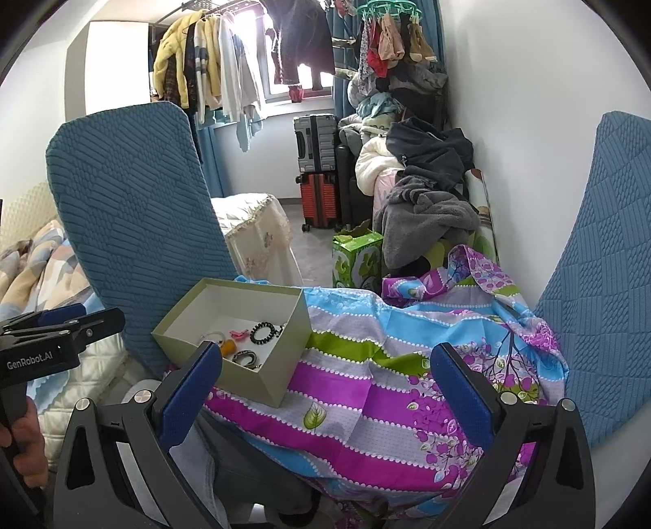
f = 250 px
**Question:** How far is the spot at 214,185 from the spot at 393,100 in centimetres? Leave out the unit.
**Answer:** 186.6

**Question:** depth from camera for the spot at 382,454
Report lengths in centimetres. Leave out the unit.
**Answer:** 26.8

**Question:** Range to the spot at 293,161 in centimetres? Leave out the unit.
**Answer:** 216.4

**Question:** What depth does the camera see the spot at 321,203 at in centimetres? Leave out the unit.
**Answer:** 170.5

**Question:** Find the distance between the spot at 282,347 and the camera. Report lengths in centimetres. Leave out the unit.
**Answer:** 34.5

**Question:** Less than 21 cm from the camera: is that where the spot at 400,348 is? True or false?
**Answer:** false

**Question:** Tell me how far into the scene the spot at 393,100 sits, measured from the camera. Report lengths in centimetres. Leave out the unit.
**Answer:** 117.4

